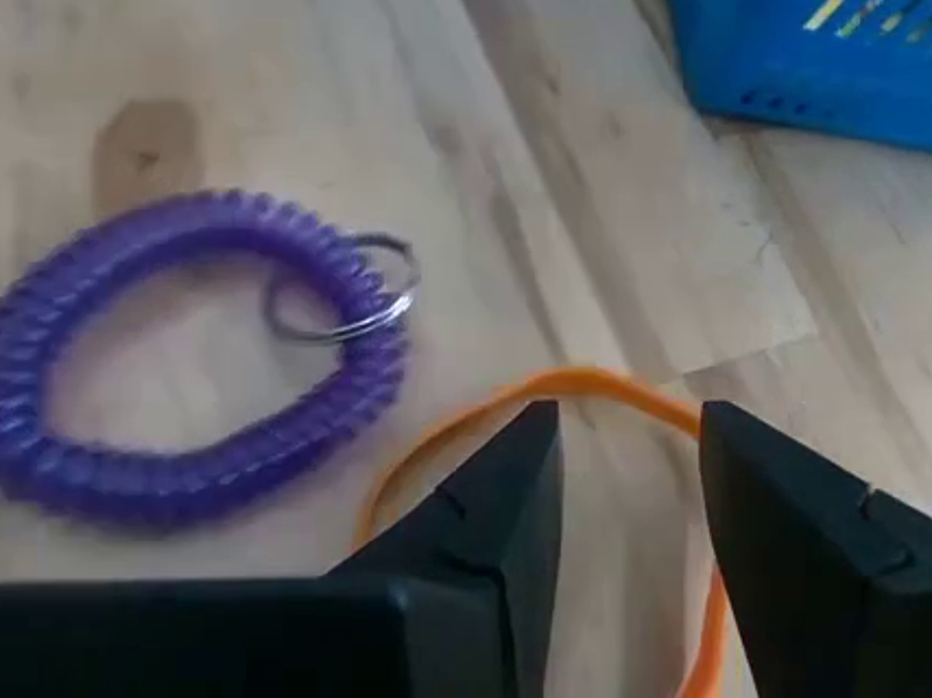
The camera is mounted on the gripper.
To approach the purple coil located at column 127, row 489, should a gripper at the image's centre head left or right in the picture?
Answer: left
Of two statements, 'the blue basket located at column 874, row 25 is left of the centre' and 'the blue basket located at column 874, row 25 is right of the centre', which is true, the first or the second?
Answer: the second
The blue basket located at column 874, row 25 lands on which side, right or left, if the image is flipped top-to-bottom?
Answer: right
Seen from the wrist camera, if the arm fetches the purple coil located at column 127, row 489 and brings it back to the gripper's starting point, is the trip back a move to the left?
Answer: no
